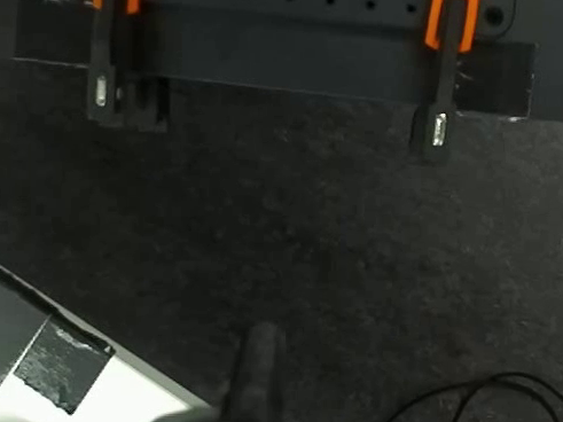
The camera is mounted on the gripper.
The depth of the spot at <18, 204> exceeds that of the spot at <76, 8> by 2.8 feet.
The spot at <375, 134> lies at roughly 4.3 feet from the camera.
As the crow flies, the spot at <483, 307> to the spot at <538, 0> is 2.8 feet.
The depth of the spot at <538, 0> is 1.7 feet.
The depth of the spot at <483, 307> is 4.3 feet.
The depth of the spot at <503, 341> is 4.3 feet.
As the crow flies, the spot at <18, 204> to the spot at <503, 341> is 2.7 feet.
